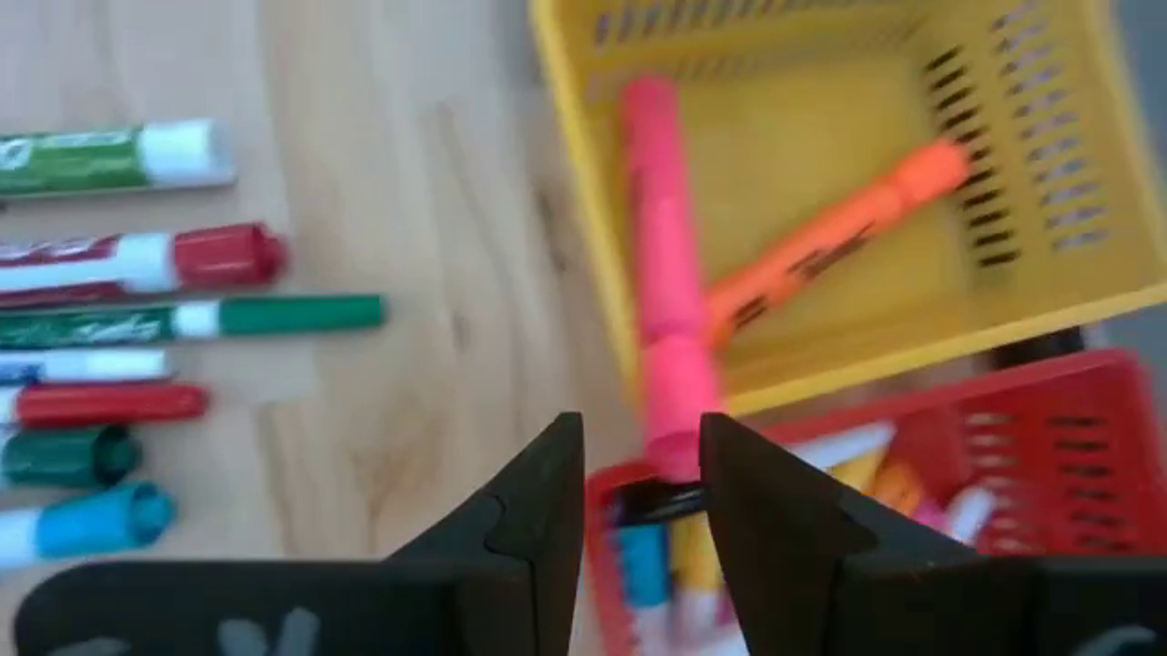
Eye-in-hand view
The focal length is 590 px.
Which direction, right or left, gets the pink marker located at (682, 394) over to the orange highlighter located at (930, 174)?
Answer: Right
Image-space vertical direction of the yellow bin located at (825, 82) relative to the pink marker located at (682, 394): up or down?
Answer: Up
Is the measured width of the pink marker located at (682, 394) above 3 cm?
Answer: No
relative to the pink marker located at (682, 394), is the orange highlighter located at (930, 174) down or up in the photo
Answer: Up
